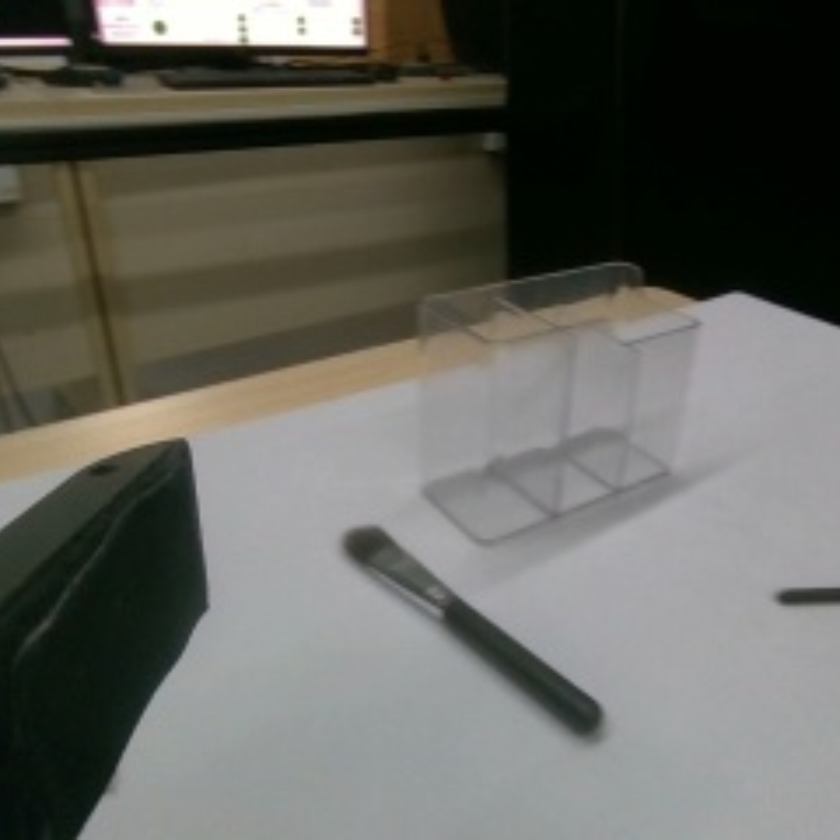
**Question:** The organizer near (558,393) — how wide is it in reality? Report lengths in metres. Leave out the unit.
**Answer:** 0.134

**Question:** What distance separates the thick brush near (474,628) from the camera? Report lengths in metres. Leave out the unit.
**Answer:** 0.287

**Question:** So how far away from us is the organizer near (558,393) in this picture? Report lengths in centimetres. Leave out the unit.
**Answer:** 32.7

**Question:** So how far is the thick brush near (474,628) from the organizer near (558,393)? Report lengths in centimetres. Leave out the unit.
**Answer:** 10.5

